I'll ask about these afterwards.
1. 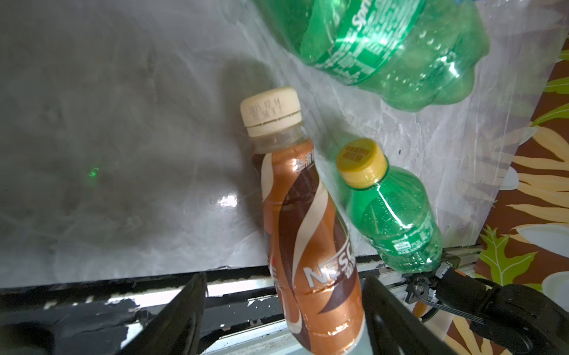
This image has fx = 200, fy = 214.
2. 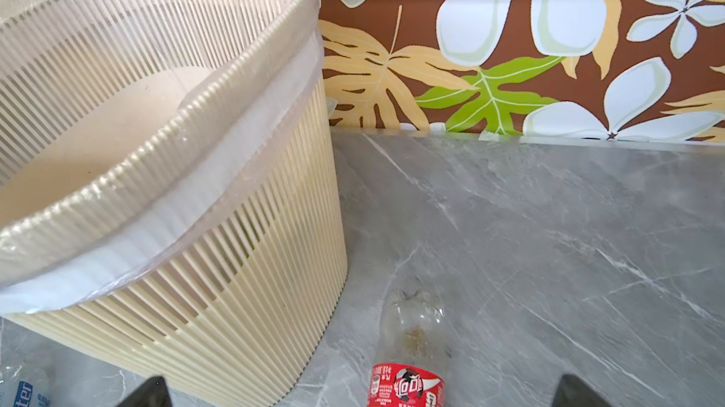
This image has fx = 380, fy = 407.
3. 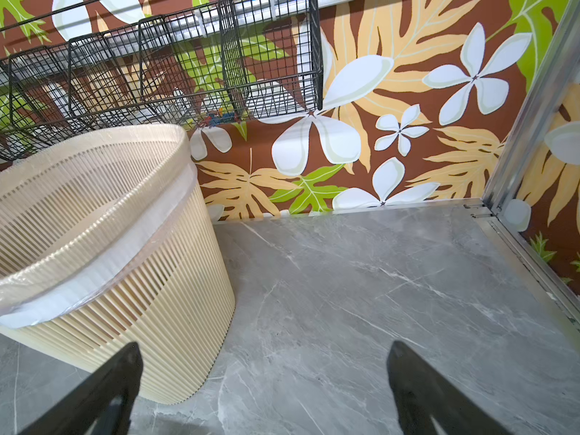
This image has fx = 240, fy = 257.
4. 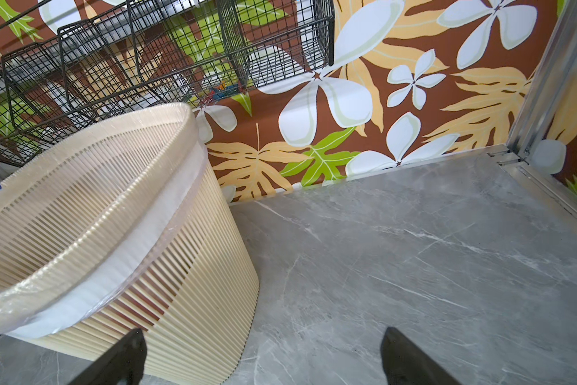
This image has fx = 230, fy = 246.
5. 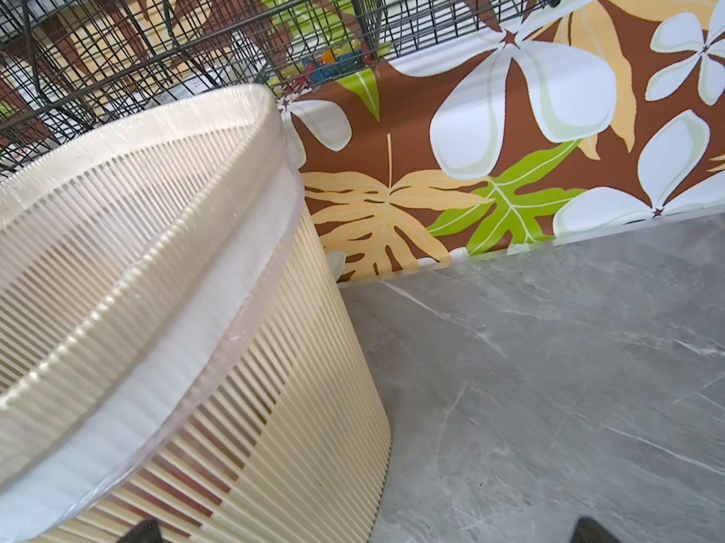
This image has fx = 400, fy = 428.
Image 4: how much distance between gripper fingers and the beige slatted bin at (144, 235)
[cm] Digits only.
12.3
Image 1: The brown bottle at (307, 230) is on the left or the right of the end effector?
right
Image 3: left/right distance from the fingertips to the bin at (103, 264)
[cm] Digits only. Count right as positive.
-11.9
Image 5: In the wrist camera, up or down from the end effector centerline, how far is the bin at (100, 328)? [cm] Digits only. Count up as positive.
3.0
